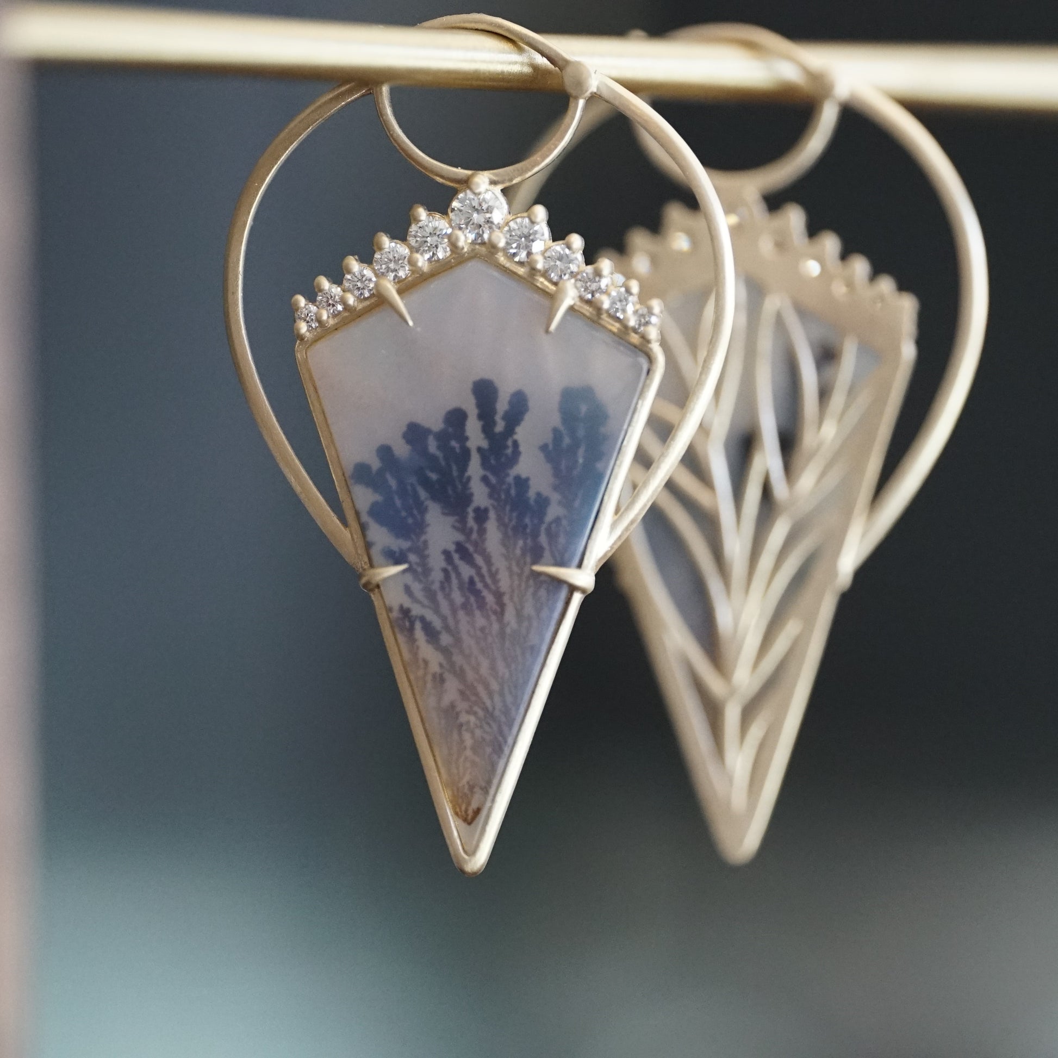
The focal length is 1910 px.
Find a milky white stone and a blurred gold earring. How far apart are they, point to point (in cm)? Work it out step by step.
Milky white stone: pixel (460, 508), depth ≈ 10.8 cm
Blurred gold earring: pixel (777, 450), depth ≈ 14.2 cm
Difference in the image plane ≈ 2.3 cm
Depth difference = 14.2 - 10.8 = 3.4 cm
Total distance = sqrt(difference in the image plane^2 + depth difference^2) = sqrt(2.3^2 + 3.4^2) = 4.1 cm
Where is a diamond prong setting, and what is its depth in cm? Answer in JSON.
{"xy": [469, 239], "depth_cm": 10.6}
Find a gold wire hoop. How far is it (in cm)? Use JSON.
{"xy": [584, 91], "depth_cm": 10.6}
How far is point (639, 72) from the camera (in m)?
0.11
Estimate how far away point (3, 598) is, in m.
0.10
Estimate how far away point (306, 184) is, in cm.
18.0
